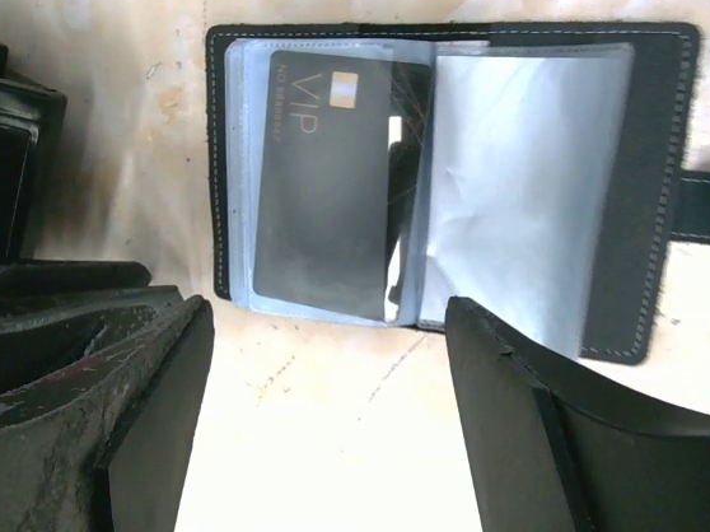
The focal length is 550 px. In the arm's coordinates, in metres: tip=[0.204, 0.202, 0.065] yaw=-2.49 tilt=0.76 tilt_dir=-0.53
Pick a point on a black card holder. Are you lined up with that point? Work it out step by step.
Black card holder: at (669, 204)
Where the gripper would land if lowered straight down: (373, 271)
Error right in the picture ≈ 0.089 m
Error up in the picture ≈ 0.025 m
Picture right, in the arm's axes = (cos(yaw), sin(yaw)) = (cos(-2.49), sin(-2.49)) = (-0.795, -0.606)
Picture up, in the arm's axes = (-sin(yaw), cos(yaw)) = (0.606, -0.795)
Move = error right × picture right + error up × picture up = 0.089 × (-0.795, -0.606) + 0.025 × (0.606, -0.795) = (-0.056, -0.074) m
Target = tip + move = (0.204, 0.202) + (-0.056, -0.074) = (0.148, 0.128) m
Distance to move = √((-0.056)² + (-0.074)²) = 0.093 m
Lined up (within 0.02 m)? 0.093 ≥ 0.02, so no
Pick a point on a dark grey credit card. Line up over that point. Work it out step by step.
Dark grey credit card: at (321, 214)
Where the gripper would land if lowered straight down: (373, 271)
Error right in the picture ≈ -0.018 m
Error up in the picture ≈ 0.019 m
Picture right, in the arm's axes = (cos(yaw), sin(yaw)) = (cos(-2.49), sin(-2.49)) = (-0.795, -0.606)
Picture up, in the arm's axes = (-sin(yaw), cos(yaw)) = (0.606, -0.795)
Move = error right × picture right + error up × picture up = -0.018 × (-0.795, -0.606) + 0.019 × (0.606, -0.795) = (0.026, -0.004) m
Target = tip + move = (0.204, 0.202) + (0.026, -0.004) = (0.230, 0.198) m
Distance to move = √(0.026² + (-0.004)²) = 0.026 m
Lined up before the move (within 0.02 m)? 0.026 ≥ 0.02, so no
